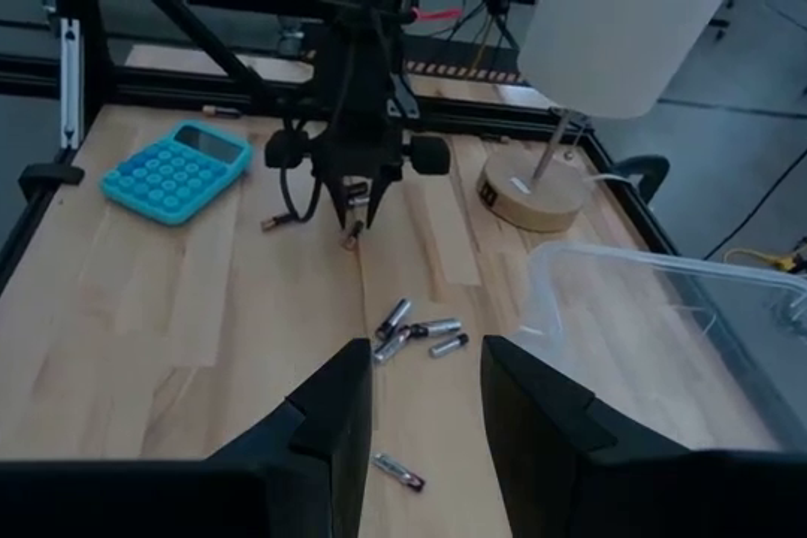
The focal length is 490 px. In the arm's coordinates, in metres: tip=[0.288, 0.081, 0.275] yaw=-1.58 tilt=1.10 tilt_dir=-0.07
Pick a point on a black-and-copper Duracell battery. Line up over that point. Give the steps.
Black-and-copper Duracell battery: pixel (404, 305)
Going straight down, the gripper lands: below the image
Gap right in the image ≈ 0.058 m
Gap up in the image ≈ 0.246 m
Image right, in the arm's axes = (cos(yaw), sin(yaw)) = (cos(-1.58), sin(-1.58)) = (-0.009, -1.000)
Image up, in the arm's axes = (-sin(yaw), cos(yaw)) = (1.000, -0.009)
Move = gap right × image right + gap up × image up = 0.058 × (-0.009, -1.000) + 0.246 × (1.000, -0.009) = (0.245, -0.060) m
Goal = tip + move = (0.288, 0.081) + (0.245, -0.060) = (0.533, 0.021) m
Distance to move = √(0.245² + (-0.060)²) = 0.252 m
Already lined up (within 0.02 m)? 0.252 ≥ 0.02, so no
